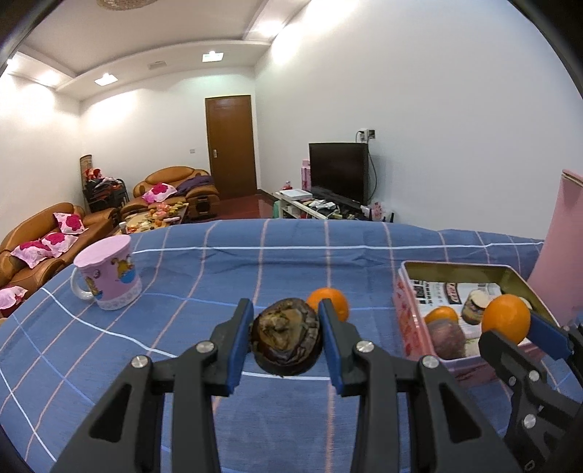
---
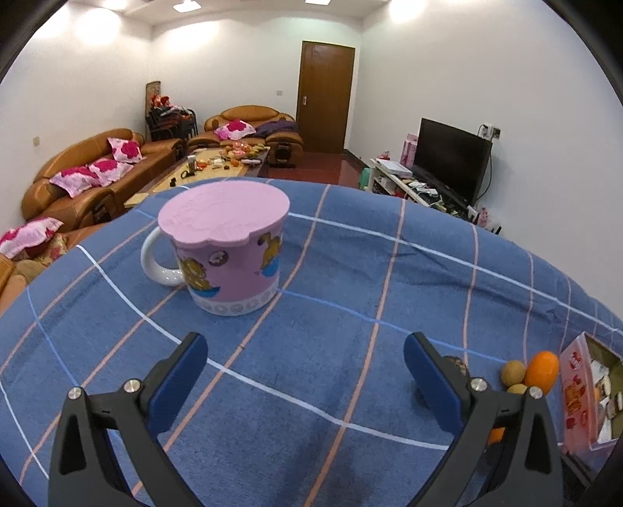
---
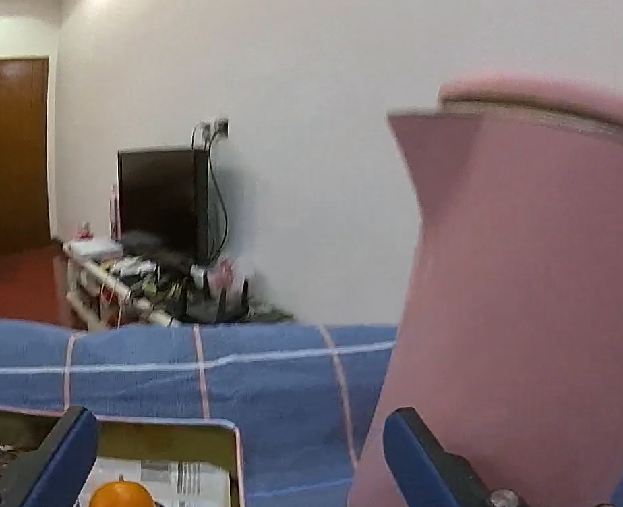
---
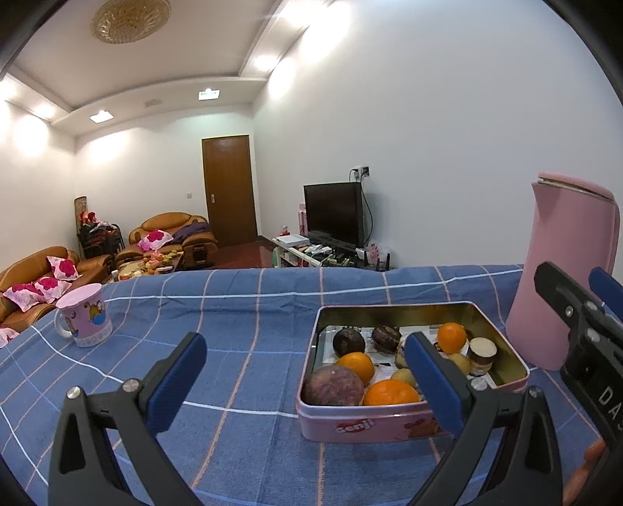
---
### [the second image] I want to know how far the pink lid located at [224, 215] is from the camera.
roughly 15.2cm

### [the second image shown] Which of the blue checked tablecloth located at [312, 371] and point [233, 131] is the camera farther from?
point [233, 131]

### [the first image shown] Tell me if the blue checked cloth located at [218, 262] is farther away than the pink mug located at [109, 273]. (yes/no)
yes

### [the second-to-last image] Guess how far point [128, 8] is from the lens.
roughly 210.2cm

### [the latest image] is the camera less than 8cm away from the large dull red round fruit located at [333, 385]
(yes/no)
no

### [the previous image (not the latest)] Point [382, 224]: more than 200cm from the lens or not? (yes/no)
no

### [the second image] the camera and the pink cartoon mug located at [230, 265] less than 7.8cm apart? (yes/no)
no

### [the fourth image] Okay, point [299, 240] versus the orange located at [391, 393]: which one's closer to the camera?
the orange located at [391, 393]

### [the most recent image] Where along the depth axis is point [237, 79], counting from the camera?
roughly 271.6cm

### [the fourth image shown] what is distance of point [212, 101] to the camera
roughly 330.7cm

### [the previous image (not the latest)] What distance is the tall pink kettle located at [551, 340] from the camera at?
roughly 10.6cm

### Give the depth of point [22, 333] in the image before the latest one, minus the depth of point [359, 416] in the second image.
10.9cm

